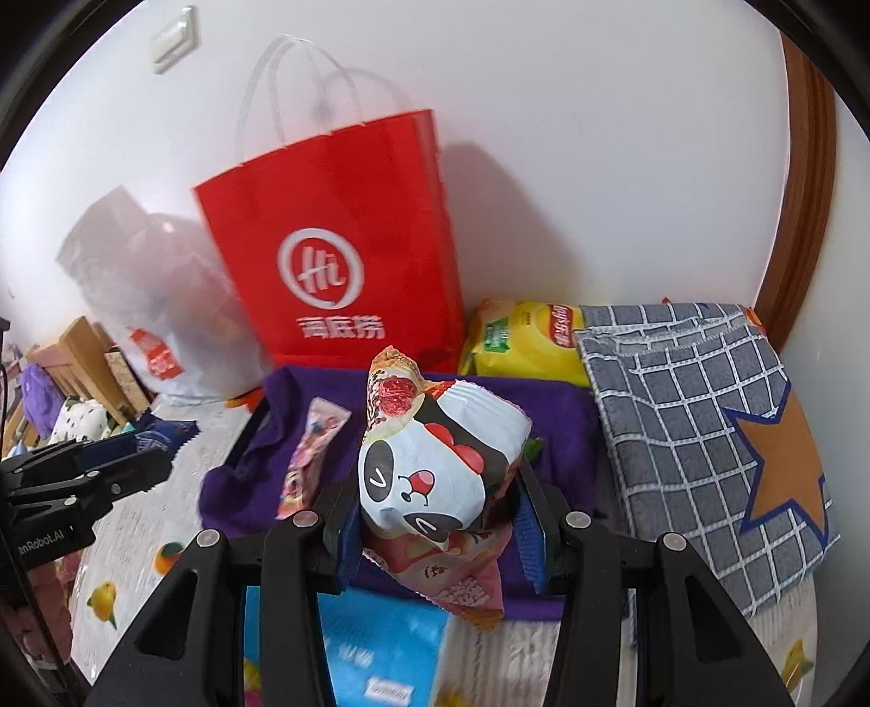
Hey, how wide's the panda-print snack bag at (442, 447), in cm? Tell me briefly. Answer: Width-wise, the panda-print snack bag at (442, 447) comes in at 4.0cm.
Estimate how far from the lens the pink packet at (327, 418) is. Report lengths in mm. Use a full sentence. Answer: The distance from the camera to the pink packet at (327, 418) is 317mm.
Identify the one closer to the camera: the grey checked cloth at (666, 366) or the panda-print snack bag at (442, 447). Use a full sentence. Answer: When the grey checked cloth at (666, 366) and the panda-print snack bag at (442, 447) are compared by distance to the camera, the closer is the panda-print snack bag.
